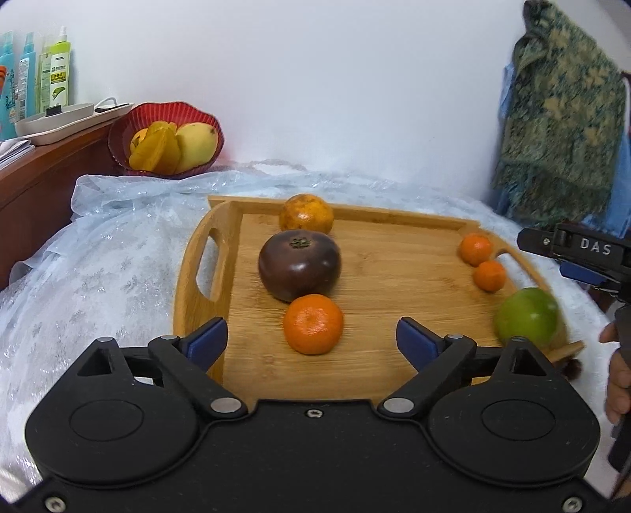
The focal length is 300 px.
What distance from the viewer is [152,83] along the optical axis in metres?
0.520

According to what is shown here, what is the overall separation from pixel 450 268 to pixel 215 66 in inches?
23.63

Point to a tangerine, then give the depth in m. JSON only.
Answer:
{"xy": [312, 324], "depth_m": 0.185}

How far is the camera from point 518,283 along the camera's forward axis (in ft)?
0.976

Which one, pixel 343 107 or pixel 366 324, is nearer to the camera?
pixel 366 324

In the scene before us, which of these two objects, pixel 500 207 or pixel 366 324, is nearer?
pixel 366 324

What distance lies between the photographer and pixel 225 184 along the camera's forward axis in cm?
41.9

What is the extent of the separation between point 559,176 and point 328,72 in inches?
27.22

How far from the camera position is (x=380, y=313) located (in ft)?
0.790

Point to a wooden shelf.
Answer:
(47,174)

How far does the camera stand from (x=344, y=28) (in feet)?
1.673

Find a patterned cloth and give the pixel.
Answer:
[560, 118]

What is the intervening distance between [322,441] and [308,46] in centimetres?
67.5

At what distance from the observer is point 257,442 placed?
1.93 inches

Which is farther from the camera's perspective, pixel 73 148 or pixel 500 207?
pixel 500 207

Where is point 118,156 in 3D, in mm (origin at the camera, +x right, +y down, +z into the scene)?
(-332, -157, 403)

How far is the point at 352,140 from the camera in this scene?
0.657m

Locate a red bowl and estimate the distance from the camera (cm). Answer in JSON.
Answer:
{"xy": [187, 113], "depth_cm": 52.2}

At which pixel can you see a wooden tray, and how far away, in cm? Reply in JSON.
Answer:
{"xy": [394, 284], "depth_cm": 27.6}

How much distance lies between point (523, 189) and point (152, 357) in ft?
2.532

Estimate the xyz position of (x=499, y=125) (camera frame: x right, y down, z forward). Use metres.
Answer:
(0.518, -0.345, 0.652)

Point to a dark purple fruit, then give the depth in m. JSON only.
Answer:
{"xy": [300, 264], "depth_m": 0.215}

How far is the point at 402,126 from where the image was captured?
647mm
